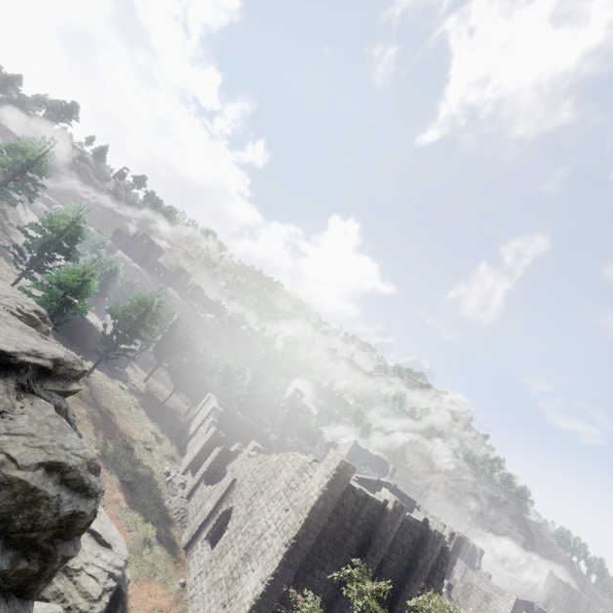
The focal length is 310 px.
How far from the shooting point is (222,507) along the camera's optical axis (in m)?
23.6

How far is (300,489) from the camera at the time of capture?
18800mm

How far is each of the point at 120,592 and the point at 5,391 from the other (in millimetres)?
14603

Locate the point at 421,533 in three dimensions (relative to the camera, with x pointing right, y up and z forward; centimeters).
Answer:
(748, -1490, 2044)

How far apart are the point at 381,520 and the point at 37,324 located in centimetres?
2082

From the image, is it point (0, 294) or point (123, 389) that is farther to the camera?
point (123, 389)

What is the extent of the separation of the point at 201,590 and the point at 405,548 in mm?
13082

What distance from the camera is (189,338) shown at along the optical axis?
51.4 metres

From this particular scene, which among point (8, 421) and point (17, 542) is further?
point (8, 421)

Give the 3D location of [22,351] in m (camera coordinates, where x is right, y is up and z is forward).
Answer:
(-7.06, -1.12, 7.69)

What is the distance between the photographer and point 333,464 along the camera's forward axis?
694 inches

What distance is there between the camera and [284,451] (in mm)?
65262

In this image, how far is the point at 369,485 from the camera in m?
30.2

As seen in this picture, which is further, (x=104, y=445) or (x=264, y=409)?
(x=264, y=409)

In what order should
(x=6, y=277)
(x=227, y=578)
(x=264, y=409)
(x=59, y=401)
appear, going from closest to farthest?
(x=59, y=401) → (x=227, y=578) → (x=6, y=277) → (x=264, y=409)

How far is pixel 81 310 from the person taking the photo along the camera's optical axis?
83.7 ft

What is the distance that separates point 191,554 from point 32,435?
22.5 m

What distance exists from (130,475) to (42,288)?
1637cm

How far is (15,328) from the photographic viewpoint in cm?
866

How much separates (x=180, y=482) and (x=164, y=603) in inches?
492

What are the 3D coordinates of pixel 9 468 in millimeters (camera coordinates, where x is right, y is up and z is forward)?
(-5126, -2802, 5336)

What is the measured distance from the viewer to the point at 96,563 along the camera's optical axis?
1422cm

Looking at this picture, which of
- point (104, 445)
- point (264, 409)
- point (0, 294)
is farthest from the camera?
point (264, 409)
